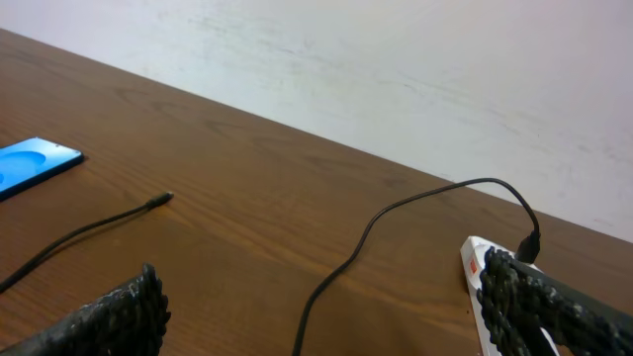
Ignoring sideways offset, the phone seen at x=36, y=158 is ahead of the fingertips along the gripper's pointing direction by 264 mm.
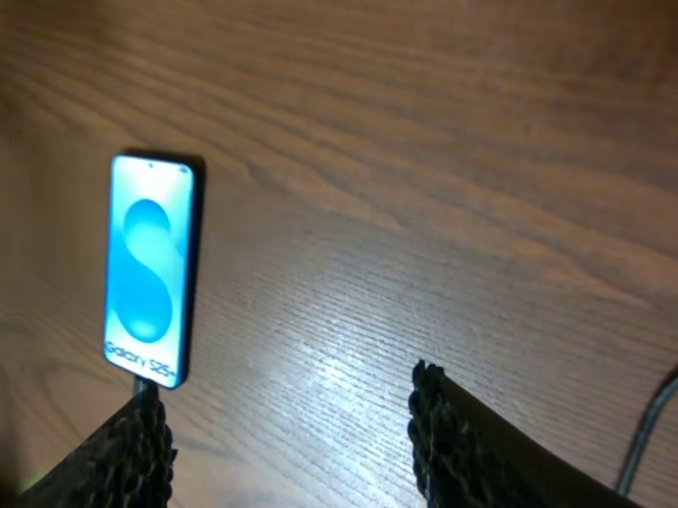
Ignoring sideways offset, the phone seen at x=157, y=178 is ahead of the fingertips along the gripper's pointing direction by 221 mm.
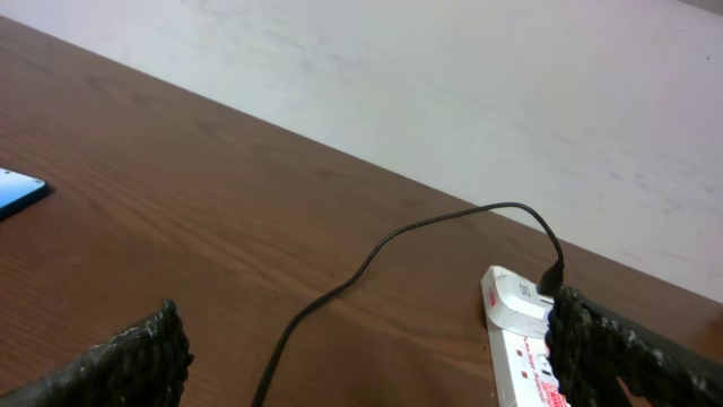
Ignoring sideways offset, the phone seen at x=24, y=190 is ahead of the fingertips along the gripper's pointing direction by 217 mm.
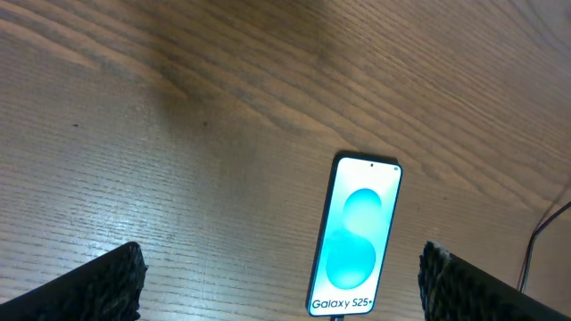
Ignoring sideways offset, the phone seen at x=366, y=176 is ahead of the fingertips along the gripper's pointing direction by 166 mm.
